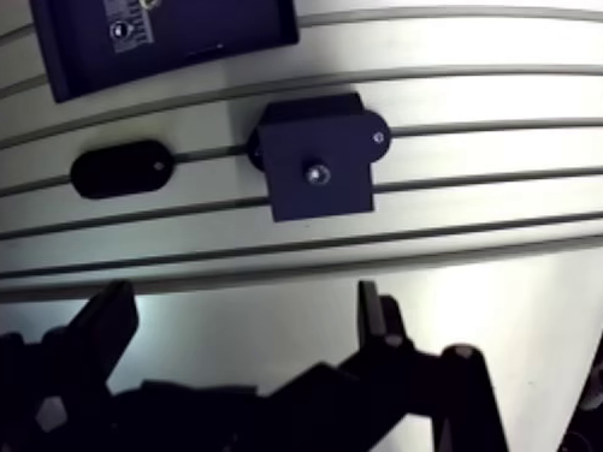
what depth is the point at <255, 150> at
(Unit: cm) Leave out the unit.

37.5

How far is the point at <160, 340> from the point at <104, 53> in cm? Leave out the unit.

30.4

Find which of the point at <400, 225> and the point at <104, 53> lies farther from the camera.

point at <400, 225>

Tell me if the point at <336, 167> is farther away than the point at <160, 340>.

No.

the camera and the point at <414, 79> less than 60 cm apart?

Yes.

